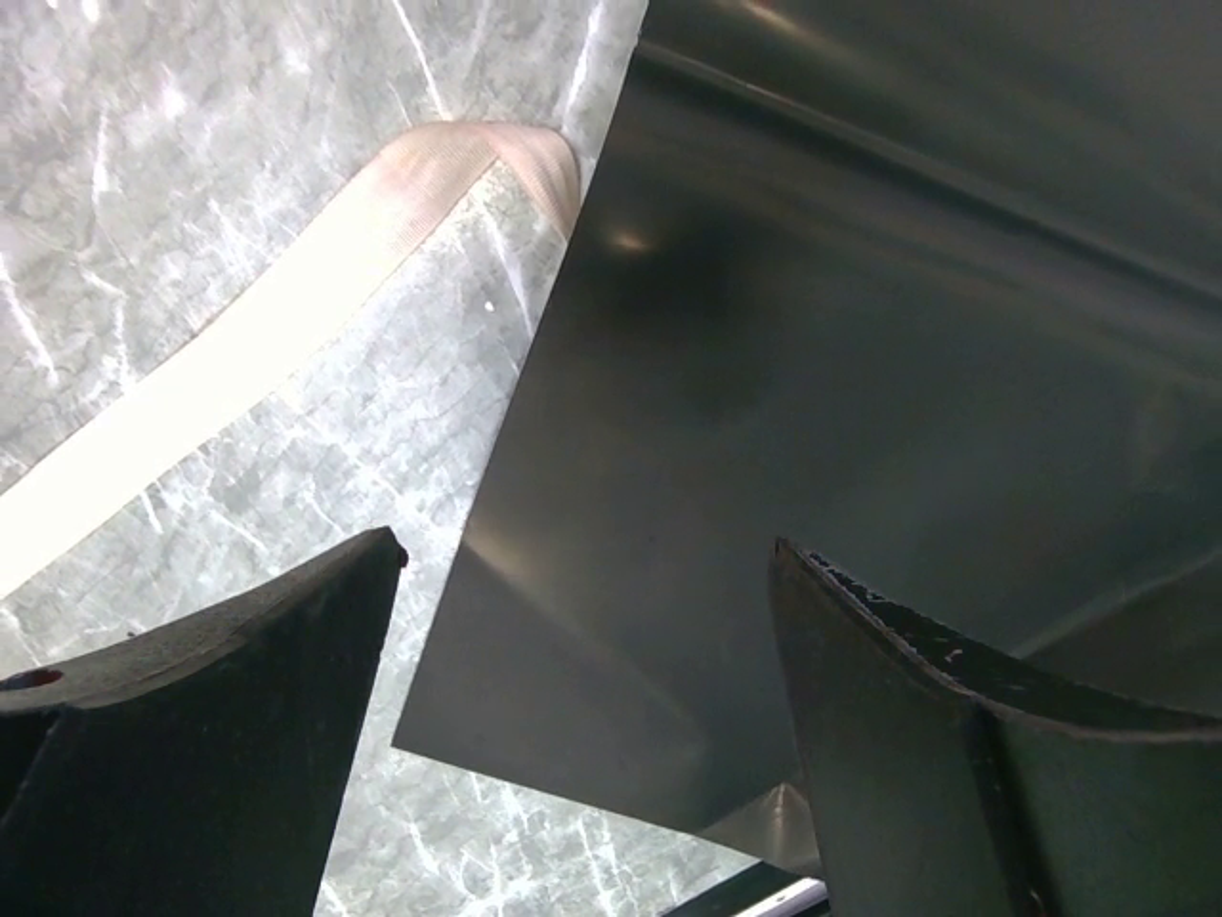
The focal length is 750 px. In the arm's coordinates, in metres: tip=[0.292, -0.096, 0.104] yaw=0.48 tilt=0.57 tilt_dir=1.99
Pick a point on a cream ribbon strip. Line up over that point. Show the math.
Cream ribbon strip: at (298, 304)
Where the gripper would land: (580, 428)
Offset right in the picture: about -0.085 m
Offset up in the picture: about 0.039 m
Picture right, in the arm's axes = (cos(yaw), sin(yaw)) = (cos(0.48), sin(0.48)) = (0.887, 0.462)
Picture up, in the arm's axes = (-sin(yaw), cos(yaw)) = (-0.462, 0.887)
Move = offset right * picture right + offset up * picture up = -0.085 * (0.887, 0.462) + 0.039 * (-0.462, 0.887) = (-0.093, -0.005) m
Target = tip + move = (0.292, -0.096) + (-0.093, -0.005) = (0.199, -0.101) m
Length of the move = sqrt((-0.093)^2 + (-0.005)^2) = 0.093 m
Already lined up (within 0.02 m)? 0.093 >= 0.02, so no
